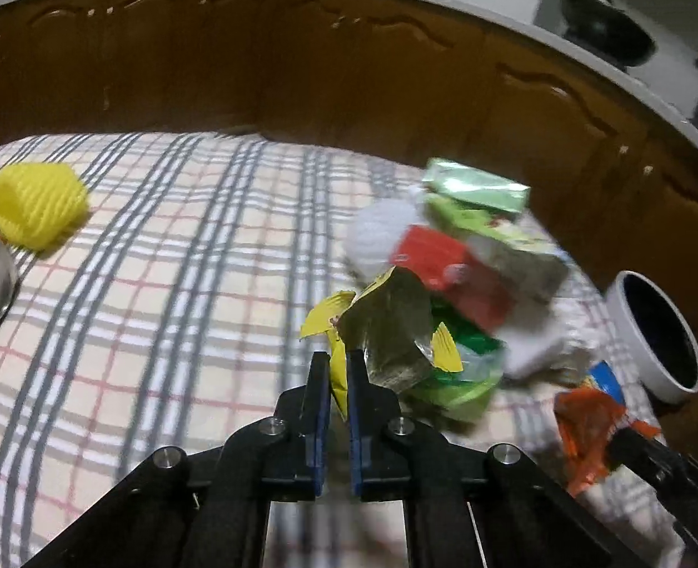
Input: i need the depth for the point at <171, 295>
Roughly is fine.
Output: 206 mm
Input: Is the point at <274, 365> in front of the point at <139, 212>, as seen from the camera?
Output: yes
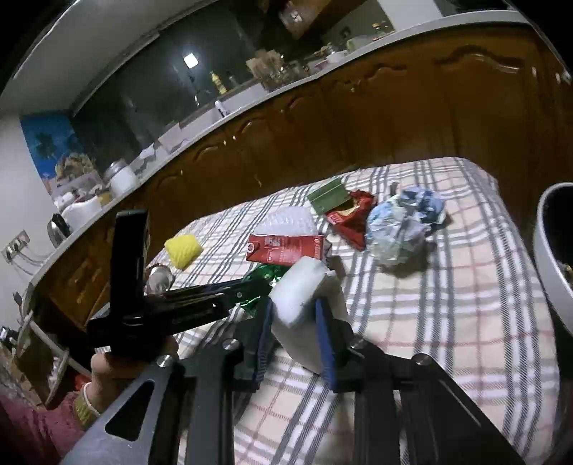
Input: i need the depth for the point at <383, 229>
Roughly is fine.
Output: 180 mm
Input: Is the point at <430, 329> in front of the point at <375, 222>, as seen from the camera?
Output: yes
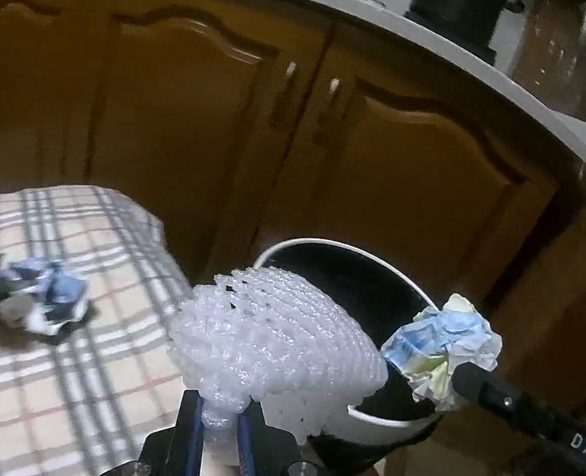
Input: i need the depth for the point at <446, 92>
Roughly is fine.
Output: 540 mm
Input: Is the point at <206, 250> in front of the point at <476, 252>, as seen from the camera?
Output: no
